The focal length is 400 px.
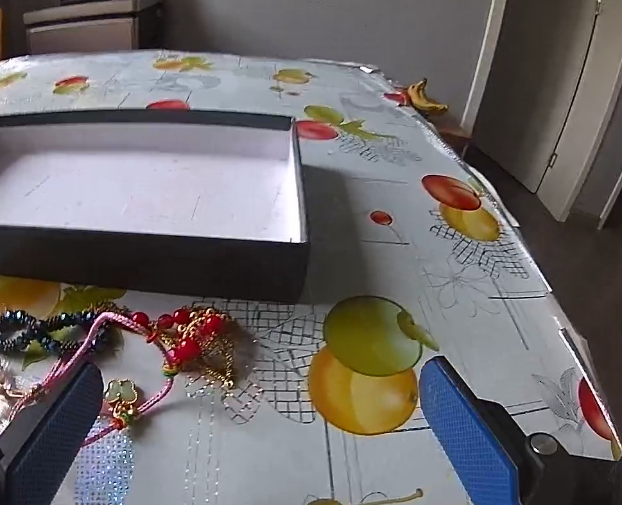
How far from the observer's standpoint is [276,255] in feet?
0.623

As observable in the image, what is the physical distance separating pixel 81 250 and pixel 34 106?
37.3cm

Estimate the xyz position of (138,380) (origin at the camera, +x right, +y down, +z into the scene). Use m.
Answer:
(-0.078, 0.059, 0.162)

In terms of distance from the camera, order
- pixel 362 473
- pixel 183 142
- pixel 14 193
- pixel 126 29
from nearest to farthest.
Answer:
pixel 362 473
pixel 14 193
pixel 183 142
pixel 126 29

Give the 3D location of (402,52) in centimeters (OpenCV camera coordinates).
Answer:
(38.8, -78.9, 141.1)

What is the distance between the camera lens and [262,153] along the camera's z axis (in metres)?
0.331

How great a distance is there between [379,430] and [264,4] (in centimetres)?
148.2

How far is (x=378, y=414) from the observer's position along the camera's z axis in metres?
0.171

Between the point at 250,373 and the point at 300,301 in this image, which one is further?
the point at 300,301

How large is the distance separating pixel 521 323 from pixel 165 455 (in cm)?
22.1

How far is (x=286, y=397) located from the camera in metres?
0.171

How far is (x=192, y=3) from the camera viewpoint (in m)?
1.207

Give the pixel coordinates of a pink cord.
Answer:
(108, 380)

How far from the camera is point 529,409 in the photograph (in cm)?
18.1

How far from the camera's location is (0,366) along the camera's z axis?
140 mm

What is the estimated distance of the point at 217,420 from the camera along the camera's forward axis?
0.156 m

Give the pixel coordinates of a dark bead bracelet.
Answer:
[43, 332]

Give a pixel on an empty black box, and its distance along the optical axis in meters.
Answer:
[108,258], 0.184 meters

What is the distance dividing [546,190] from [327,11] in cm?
170.2

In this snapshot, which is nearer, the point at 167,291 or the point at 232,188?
the point at 167,291
